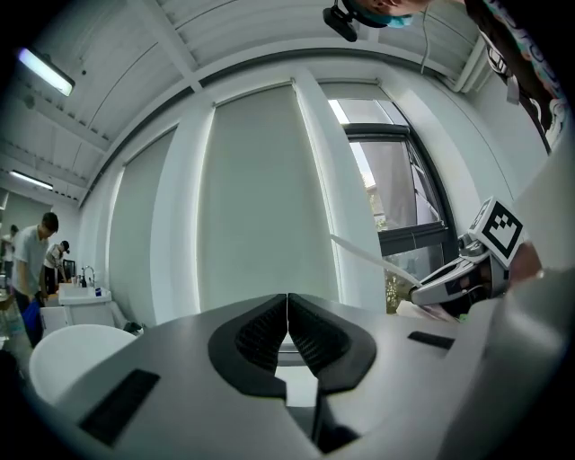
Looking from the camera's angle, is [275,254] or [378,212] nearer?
[275,254]

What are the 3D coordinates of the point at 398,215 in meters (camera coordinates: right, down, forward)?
(0.852, -0.115, 0.869)

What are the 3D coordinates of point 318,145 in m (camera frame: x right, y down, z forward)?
(0.157, -0.428, 0.614)

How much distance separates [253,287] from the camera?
26.39 inches

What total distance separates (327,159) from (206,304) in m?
1.036

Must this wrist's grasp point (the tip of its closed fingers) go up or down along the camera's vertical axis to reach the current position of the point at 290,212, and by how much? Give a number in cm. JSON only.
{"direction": "up", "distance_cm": 14.3}

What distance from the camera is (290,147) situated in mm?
738

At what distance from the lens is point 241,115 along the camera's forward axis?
867 millimetres

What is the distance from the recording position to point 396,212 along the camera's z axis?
0.873 m

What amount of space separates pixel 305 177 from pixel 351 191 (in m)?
0.305

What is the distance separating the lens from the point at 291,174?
0.711m

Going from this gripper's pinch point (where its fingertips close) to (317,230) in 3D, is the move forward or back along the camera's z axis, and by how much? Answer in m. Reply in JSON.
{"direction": "forward", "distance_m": 0.539}

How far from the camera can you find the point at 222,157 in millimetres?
824

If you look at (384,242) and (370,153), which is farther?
(370,153)

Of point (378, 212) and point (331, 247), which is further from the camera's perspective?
point (378, 212)

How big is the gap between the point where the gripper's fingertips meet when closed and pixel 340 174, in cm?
50.4

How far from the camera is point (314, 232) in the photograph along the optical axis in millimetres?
651

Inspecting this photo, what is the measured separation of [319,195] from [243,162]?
1.722ft

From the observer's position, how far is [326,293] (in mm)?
602

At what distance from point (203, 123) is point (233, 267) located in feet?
3.911

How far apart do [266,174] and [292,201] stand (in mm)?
231

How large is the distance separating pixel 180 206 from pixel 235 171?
40.4cm

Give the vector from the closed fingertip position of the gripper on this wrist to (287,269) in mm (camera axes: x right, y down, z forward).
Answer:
(-10, 139, 540)

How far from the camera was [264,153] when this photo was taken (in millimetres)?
764

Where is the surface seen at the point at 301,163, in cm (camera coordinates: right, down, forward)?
(7.8, -37.7, 71.2)
